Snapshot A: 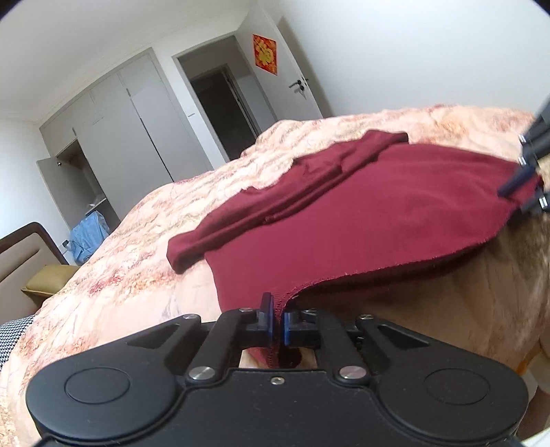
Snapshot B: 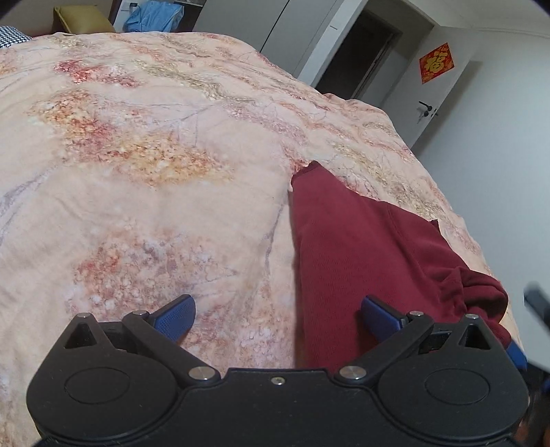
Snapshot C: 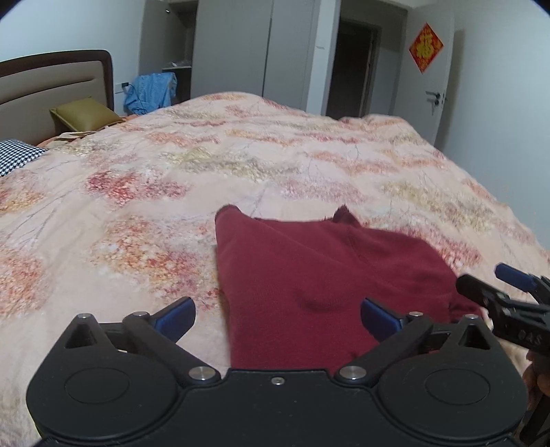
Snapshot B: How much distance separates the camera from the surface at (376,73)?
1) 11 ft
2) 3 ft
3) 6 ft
1

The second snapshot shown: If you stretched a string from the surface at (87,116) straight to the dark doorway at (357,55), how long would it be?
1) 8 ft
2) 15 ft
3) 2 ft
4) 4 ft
2

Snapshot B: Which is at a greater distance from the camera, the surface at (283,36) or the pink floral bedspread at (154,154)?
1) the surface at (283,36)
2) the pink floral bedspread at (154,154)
1

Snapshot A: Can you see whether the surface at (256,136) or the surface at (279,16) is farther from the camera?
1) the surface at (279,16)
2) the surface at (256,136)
2

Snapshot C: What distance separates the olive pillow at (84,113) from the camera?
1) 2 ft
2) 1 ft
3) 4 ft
3

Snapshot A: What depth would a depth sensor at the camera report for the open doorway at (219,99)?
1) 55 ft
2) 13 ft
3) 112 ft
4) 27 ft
2

